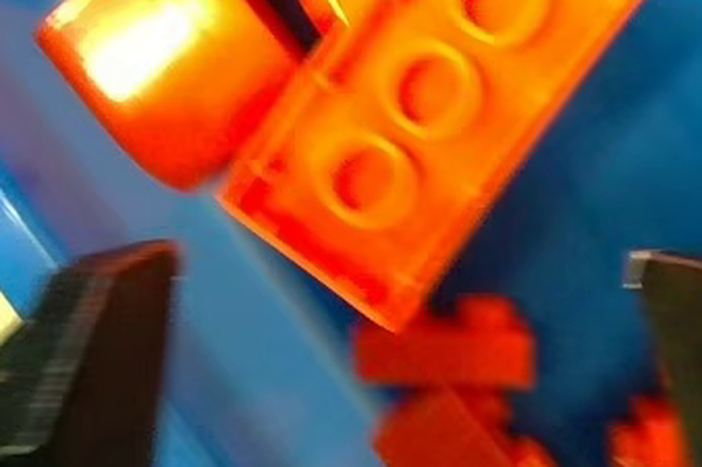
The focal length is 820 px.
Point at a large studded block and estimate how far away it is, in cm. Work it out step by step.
Pixel: (447, 73)
Opposite edges: (351, 20), (532, 149)
Span in the image = √((532 − 351)² + (149 − 20)²) = 222 px
Actual span ≈ 3.0 cm
Depth = focal length × actual span ÷ span in the image = 820 × 3.0 ÷ 222 = 11.1 cm
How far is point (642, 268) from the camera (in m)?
0.109
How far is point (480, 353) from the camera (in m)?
0.134
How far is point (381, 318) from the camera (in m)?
0.112
